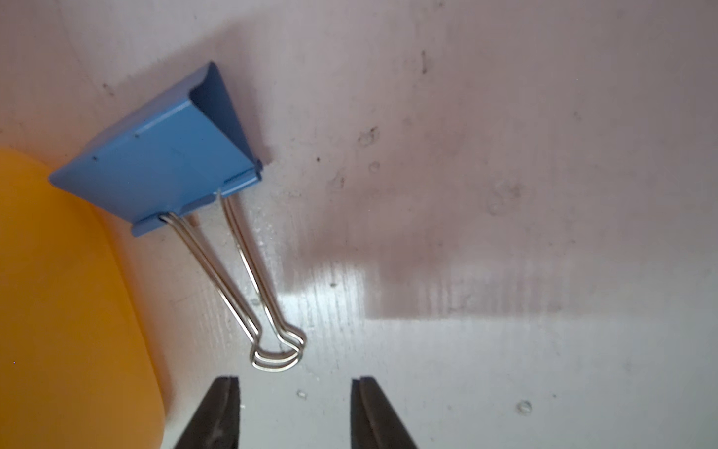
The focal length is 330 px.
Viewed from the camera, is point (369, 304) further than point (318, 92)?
Yes

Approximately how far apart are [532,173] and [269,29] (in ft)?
0.259

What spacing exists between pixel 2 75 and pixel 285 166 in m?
0.100

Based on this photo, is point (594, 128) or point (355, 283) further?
point (355, 283)

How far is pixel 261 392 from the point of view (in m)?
0.133

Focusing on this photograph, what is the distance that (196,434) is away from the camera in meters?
0.070

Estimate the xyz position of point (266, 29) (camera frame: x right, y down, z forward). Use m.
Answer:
(-0.025, -0.049, 0.084)

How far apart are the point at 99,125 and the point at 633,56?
0.481 feet

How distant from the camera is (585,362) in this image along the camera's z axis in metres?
0.118

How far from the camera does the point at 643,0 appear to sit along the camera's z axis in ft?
0.265

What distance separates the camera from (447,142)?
94 mm

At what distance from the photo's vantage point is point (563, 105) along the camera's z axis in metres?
0.090

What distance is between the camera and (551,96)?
8.9 cm

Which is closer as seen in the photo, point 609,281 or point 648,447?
point 609,281

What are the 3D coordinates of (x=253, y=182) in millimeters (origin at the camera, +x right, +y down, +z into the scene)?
(-32, -12, 96)

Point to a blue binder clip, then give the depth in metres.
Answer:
[161,165], 0.086 metres

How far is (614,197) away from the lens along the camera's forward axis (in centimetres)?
9.8

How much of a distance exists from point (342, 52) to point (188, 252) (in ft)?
0.266
